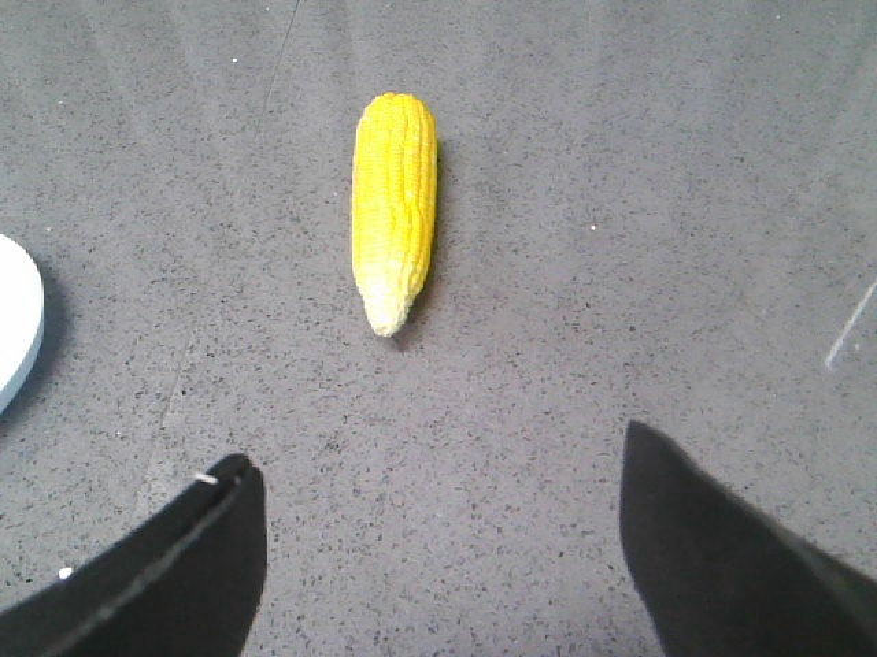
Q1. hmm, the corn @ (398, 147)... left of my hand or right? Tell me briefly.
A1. That's left.

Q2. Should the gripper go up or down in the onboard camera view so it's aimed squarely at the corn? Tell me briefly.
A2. Camera frame says up.

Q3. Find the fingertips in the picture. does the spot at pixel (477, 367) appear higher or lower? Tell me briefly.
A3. In the picture, the spot at pixel (477, 367) appears higher than the fingertips.

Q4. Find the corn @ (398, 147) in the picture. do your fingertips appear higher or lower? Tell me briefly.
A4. The fingertips are lower in the picture.

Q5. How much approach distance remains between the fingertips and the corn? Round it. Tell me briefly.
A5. Looks like 30 cm.

